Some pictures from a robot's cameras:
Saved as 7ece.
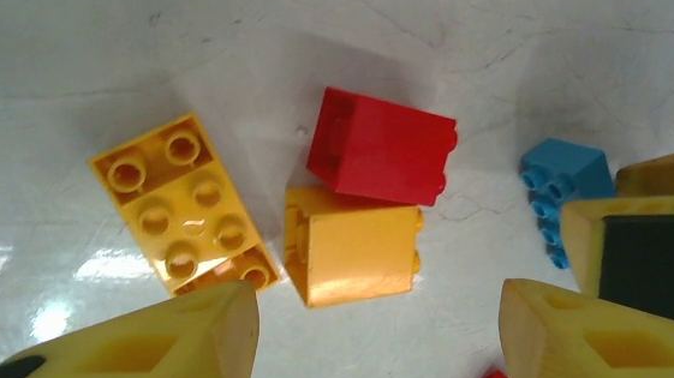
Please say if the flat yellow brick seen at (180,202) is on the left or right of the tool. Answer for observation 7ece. left
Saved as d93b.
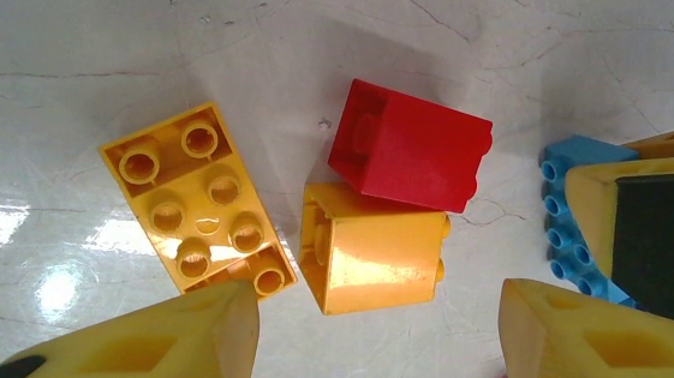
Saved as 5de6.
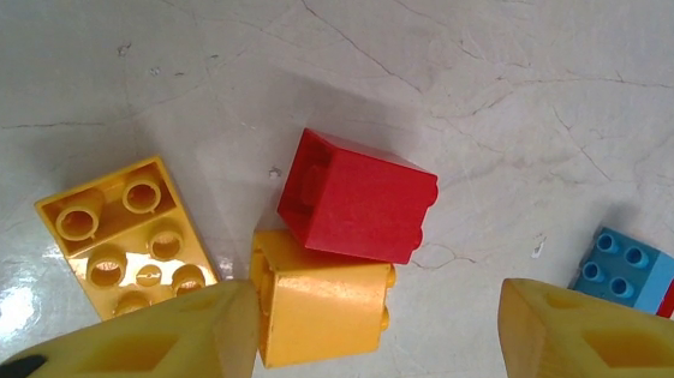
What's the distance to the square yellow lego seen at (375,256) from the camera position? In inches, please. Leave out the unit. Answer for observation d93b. 5.6
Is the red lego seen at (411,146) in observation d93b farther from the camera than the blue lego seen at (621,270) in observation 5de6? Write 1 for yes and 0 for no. 0
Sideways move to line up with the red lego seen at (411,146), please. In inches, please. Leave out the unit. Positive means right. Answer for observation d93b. 0.4
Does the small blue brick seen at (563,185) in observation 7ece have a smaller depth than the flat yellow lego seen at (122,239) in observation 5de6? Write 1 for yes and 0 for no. 0
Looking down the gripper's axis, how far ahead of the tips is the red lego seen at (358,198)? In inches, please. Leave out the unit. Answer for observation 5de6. 2.0
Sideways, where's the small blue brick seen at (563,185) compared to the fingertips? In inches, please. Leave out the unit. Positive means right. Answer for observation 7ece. 3.1
